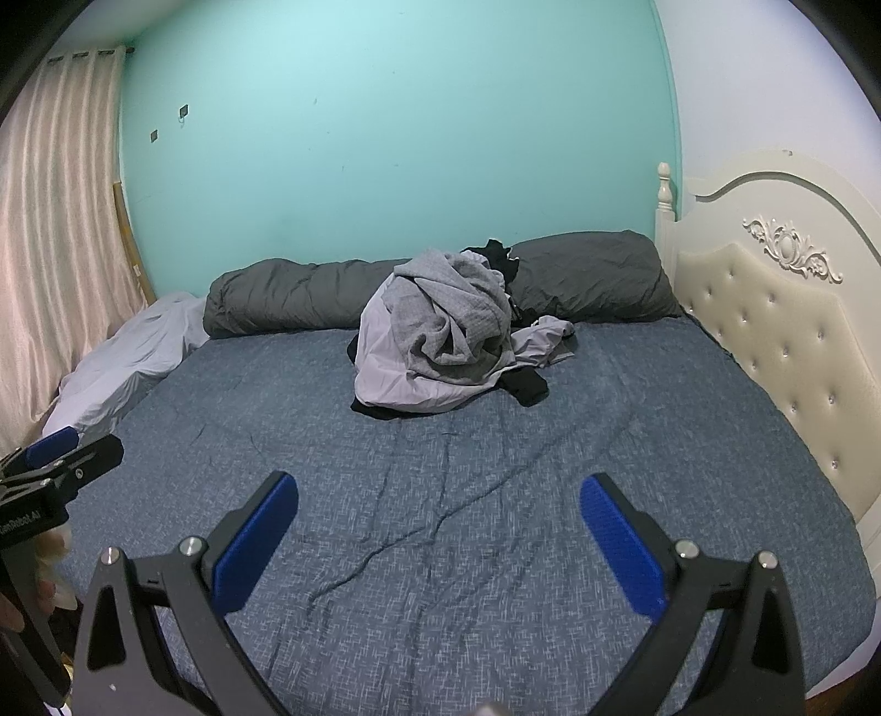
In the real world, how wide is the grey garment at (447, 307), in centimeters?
29.1 centimeters
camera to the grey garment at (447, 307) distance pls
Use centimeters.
73.4 centimeters
